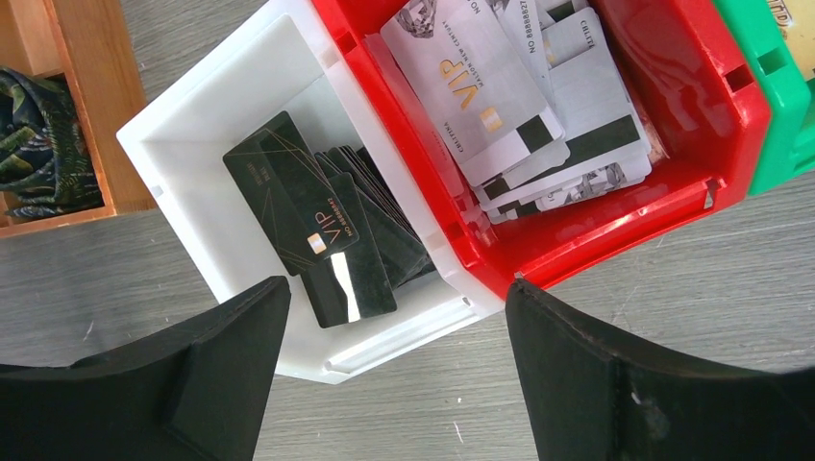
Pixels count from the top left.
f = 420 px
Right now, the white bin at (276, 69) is 132 mm from the gripper tips.
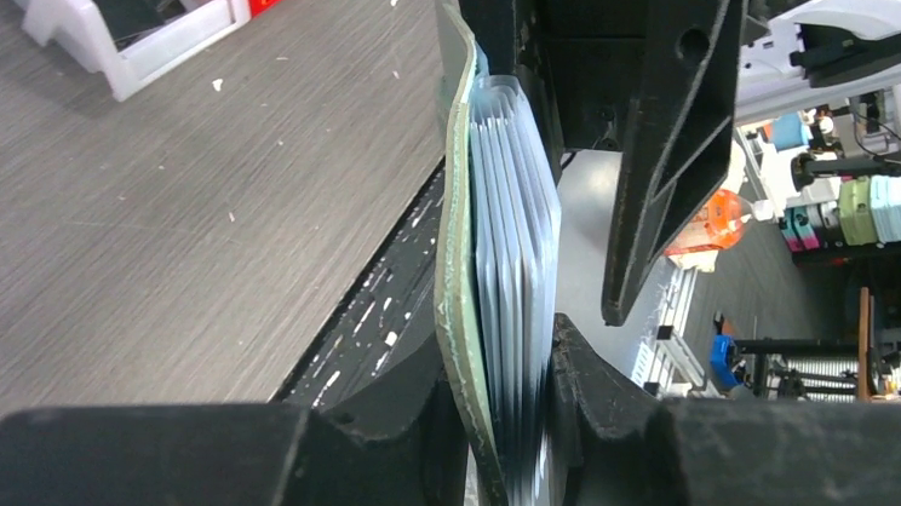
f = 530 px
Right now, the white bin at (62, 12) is 332 mm from the gripper tips.
